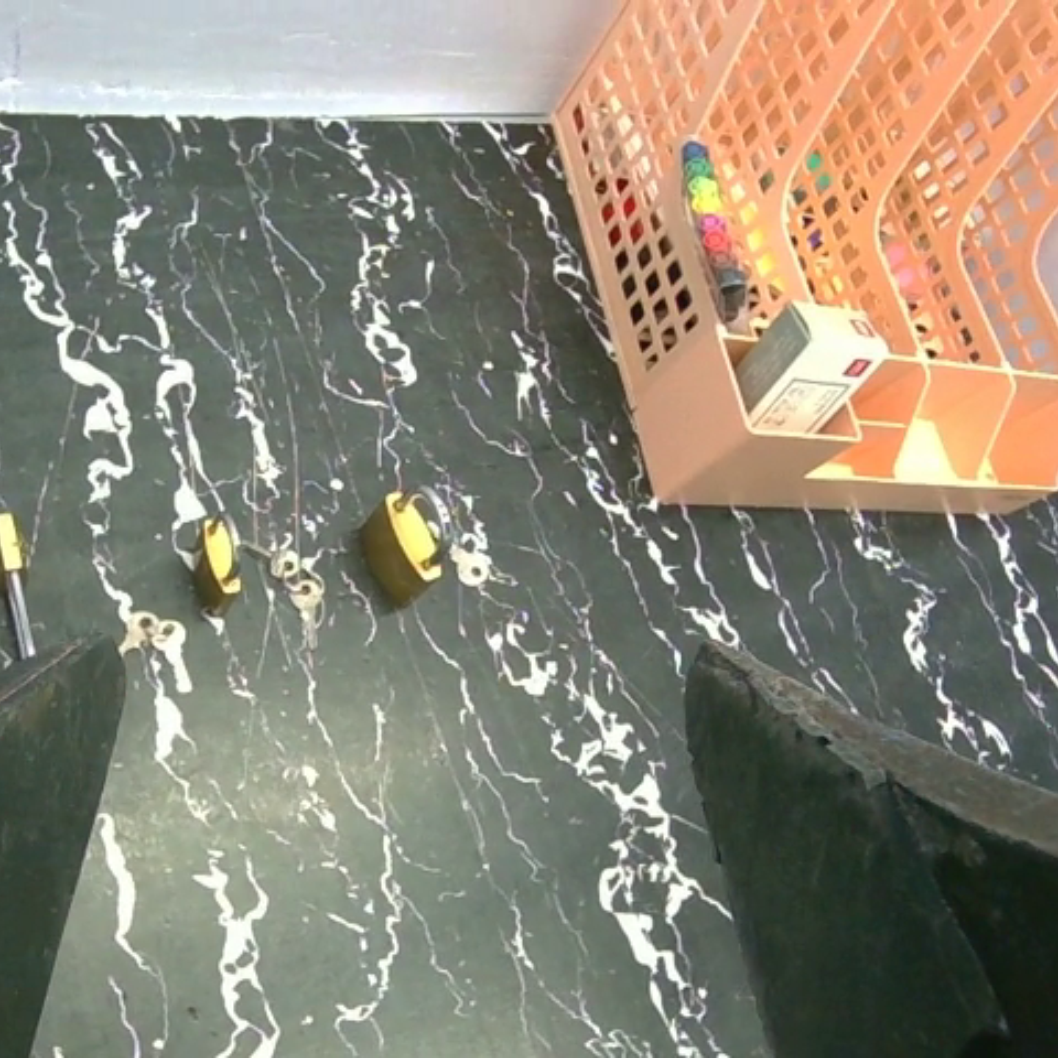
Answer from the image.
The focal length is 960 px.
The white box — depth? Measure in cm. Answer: 50.0 cm.
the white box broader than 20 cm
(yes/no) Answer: No.
